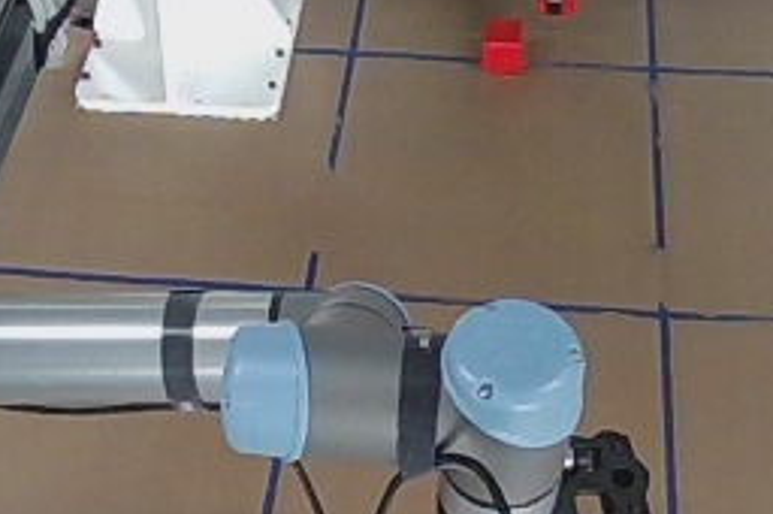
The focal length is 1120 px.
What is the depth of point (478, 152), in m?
1.380
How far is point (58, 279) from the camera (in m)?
1.263
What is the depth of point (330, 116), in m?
1.410
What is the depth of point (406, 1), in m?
1.549
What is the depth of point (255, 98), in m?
1.410
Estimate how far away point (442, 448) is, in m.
0.597
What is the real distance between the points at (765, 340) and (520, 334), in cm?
70.7
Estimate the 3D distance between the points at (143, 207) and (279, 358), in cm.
80.0
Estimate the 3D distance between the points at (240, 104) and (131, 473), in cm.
51.5
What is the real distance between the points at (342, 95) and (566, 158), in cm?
30.3
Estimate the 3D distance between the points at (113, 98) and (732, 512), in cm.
90.9
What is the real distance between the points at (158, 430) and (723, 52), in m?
0.884
